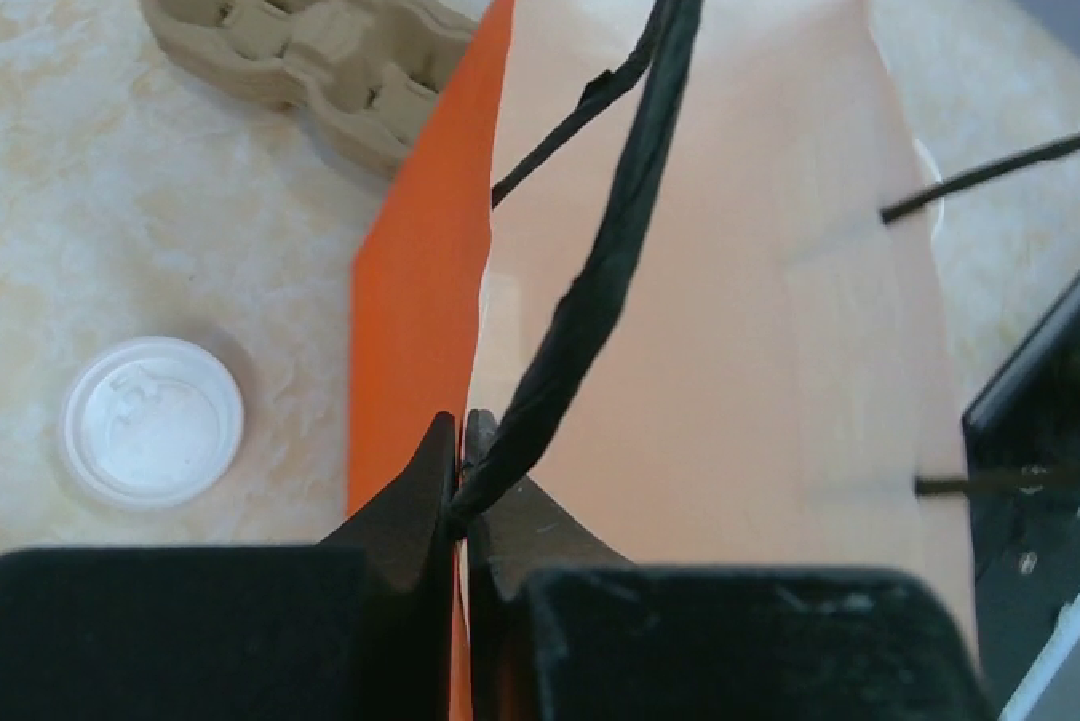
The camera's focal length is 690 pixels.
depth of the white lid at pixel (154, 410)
38.1 cm
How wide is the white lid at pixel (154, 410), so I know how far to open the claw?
9.4 cm
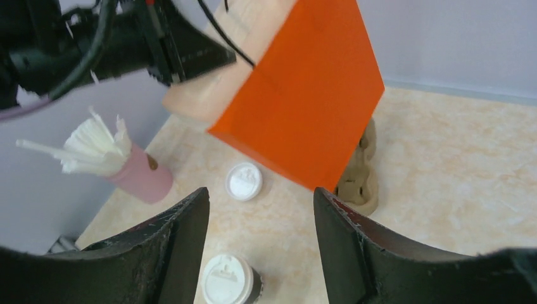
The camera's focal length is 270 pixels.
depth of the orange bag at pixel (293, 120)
32.6 cm
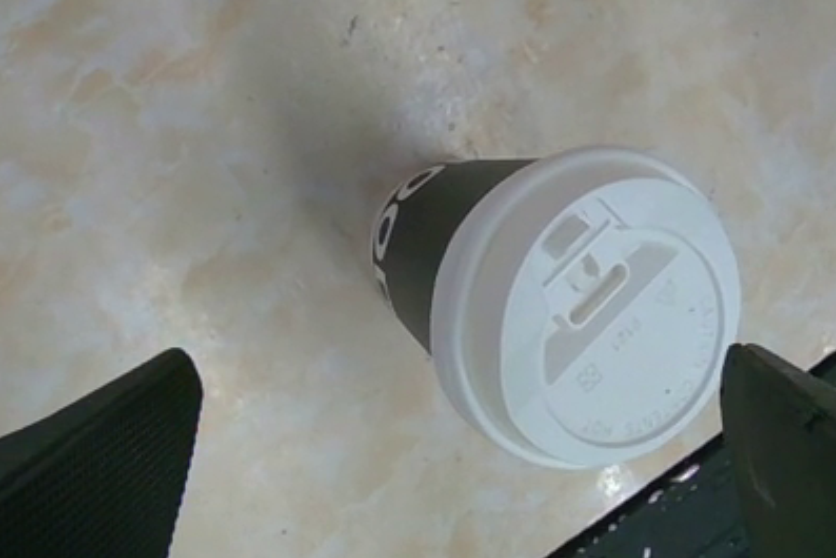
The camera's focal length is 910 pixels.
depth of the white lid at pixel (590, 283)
22.9 cm
